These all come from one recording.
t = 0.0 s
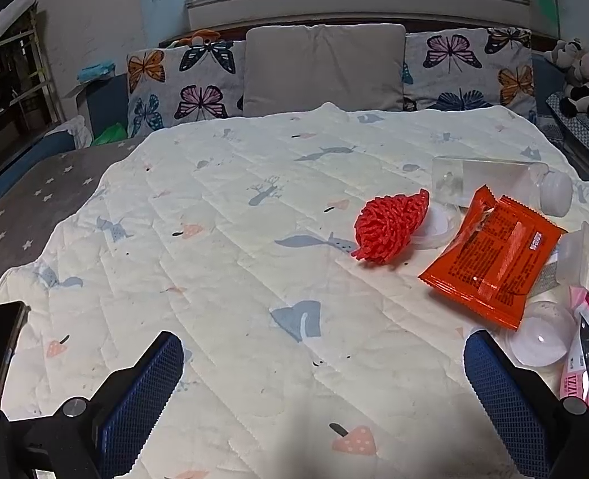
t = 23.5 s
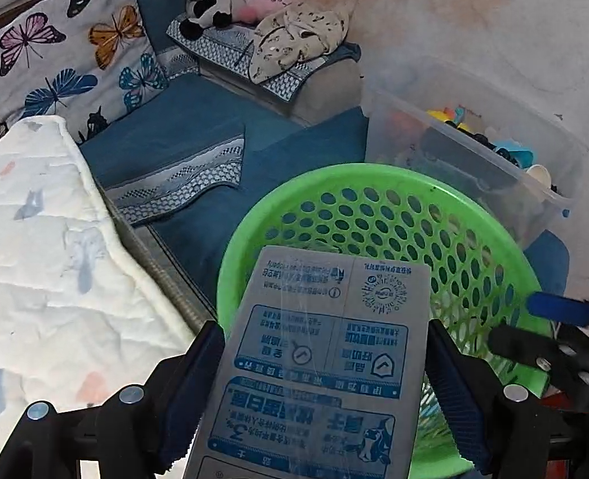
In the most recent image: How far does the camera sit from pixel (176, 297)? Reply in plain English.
It's roughly 240 mm from the lens.
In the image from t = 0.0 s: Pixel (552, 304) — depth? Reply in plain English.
Approximately 211 mm.
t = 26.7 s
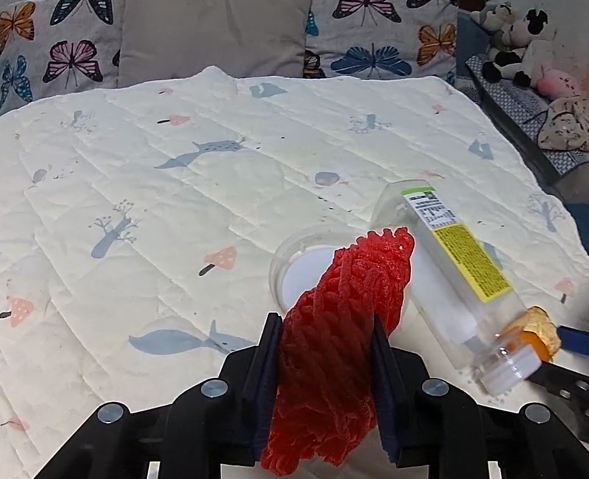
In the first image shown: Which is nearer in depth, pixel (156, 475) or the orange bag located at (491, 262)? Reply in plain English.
Looks like pixel (156, 475).
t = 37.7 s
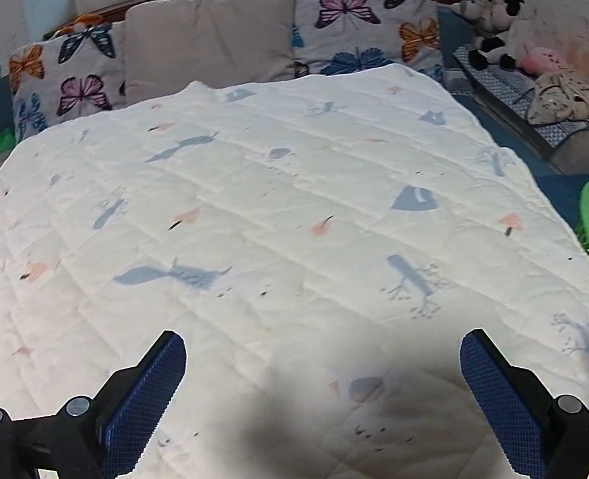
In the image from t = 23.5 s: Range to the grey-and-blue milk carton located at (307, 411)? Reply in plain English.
89 mm.
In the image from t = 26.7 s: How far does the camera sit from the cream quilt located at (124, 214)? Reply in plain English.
It's about 272 mm away.
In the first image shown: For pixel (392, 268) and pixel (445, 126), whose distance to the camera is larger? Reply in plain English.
Pixel (445, 126), by depth.
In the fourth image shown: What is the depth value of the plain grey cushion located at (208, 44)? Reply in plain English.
The depth is 953 mm.
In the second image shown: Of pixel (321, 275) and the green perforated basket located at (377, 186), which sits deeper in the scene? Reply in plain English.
The green perforated basket located at (377, 186) is the more distant one.
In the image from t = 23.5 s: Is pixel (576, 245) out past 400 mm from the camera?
Yes
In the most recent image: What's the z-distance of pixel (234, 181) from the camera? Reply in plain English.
Estimated at 345 mm.
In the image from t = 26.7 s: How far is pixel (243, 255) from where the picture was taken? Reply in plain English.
Depth: 254 mm.
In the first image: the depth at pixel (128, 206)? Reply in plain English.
Around 453 mm.
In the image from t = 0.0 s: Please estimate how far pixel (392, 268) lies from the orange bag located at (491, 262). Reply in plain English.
It's about 97 mm.
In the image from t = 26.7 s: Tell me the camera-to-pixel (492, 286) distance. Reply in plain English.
Looks like 186 mm.
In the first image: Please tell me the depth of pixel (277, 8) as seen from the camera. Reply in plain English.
Looks like 1648 mm.
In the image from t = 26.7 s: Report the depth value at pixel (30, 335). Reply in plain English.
Its depth is about 192 mm.
